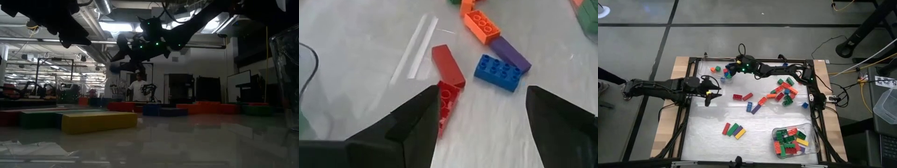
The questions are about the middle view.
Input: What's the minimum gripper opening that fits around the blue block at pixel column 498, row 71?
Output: 3.8 cm.
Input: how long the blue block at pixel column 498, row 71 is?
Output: 6.3 cm.
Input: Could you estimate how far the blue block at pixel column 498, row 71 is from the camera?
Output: 34.2 cm.
